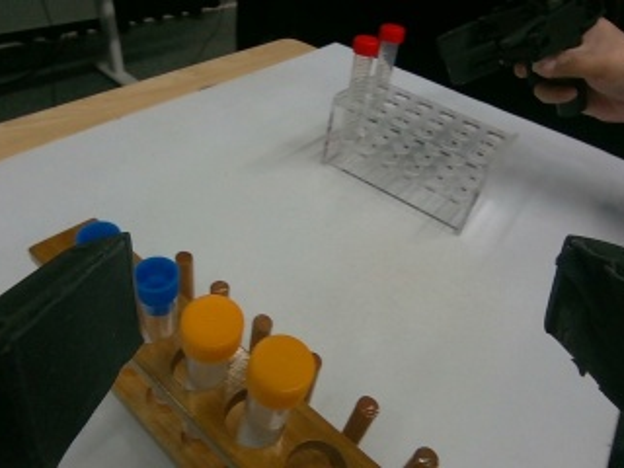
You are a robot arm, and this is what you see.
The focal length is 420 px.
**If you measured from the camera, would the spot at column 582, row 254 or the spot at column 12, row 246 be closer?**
the spot at column 582, row 254

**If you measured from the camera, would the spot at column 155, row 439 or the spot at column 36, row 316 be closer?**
the spot at column 36, row 316

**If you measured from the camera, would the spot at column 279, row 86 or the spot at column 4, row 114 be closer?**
the spot at column 279, row 86

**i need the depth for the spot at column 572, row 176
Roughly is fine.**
0.48 meters

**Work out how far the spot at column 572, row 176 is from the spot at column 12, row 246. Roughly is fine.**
0.55 meters

